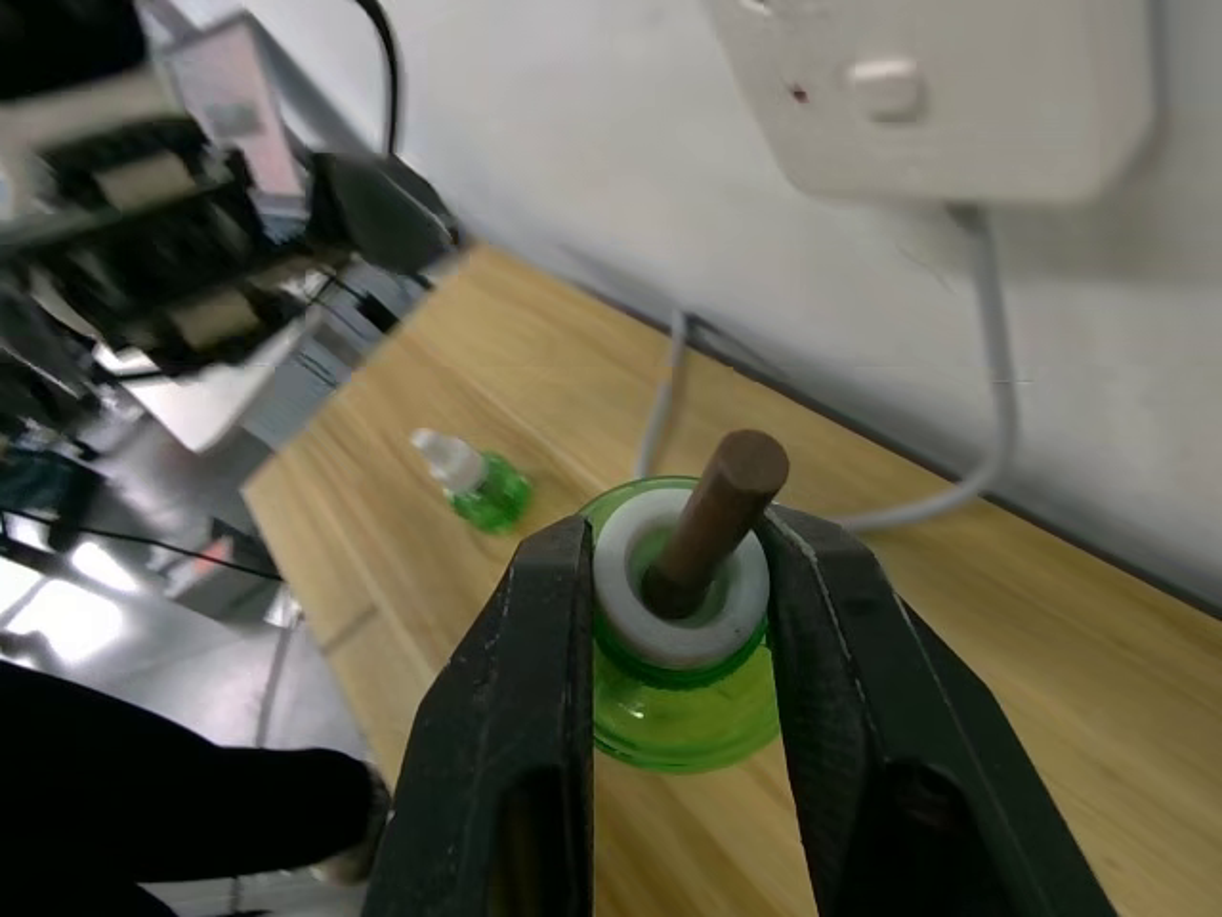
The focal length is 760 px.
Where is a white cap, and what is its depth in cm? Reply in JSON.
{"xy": [455, 463], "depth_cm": 42.3}
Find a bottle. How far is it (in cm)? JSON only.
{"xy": [485, 488], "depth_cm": 43.8}
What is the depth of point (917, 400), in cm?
37.4
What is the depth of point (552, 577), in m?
0.080
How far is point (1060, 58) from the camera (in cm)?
15.1
